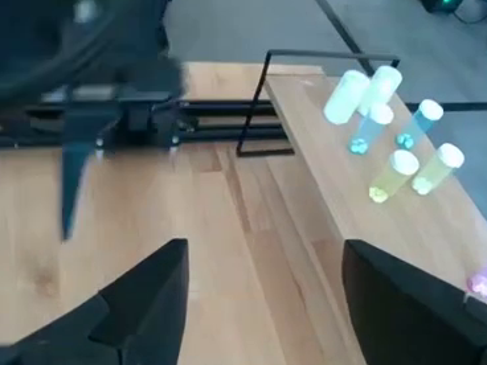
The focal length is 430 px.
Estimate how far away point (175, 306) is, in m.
0.092
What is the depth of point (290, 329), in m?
0.509
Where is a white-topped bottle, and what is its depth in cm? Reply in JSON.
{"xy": [346, 98], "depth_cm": 50.4}
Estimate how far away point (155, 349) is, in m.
0.076
